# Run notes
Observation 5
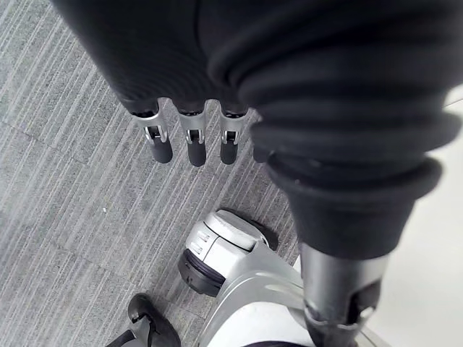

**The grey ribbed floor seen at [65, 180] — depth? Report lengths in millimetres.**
Approx. 562 millimeters.

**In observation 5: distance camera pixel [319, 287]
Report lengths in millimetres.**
Approx. 93 millimeters.

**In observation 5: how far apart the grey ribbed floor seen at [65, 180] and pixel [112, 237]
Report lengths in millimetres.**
Approx. 186 millimeters.

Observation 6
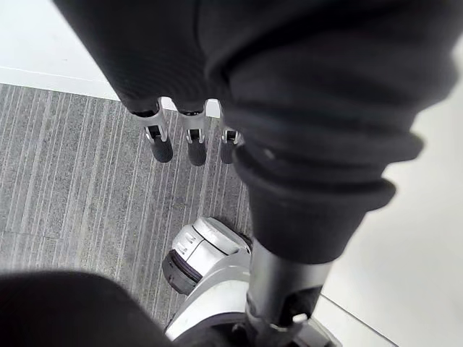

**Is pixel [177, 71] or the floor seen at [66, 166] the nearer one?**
Pixel [177, 71].

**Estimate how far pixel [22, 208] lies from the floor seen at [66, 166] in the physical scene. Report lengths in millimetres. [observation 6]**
Approx. 150 millimeters.

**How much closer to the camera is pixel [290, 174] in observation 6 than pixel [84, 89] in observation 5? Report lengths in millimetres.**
504 millimeters.

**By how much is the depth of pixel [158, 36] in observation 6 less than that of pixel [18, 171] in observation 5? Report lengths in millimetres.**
483 millimeters.

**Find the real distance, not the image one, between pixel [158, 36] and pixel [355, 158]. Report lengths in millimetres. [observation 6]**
Approx. 64 millimeters.

